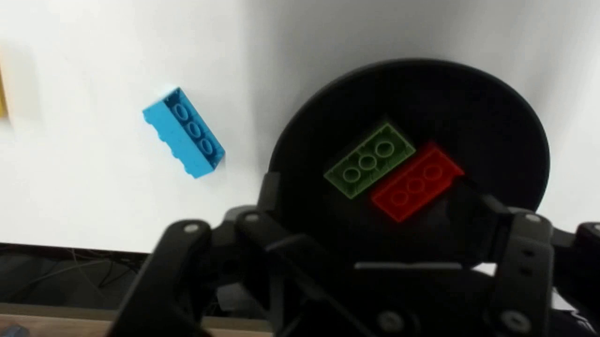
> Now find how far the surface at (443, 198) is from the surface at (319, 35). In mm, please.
158 mm
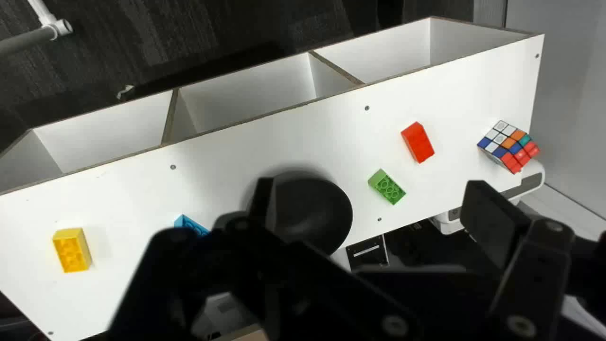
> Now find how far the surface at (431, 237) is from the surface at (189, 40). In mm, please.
1232 mm
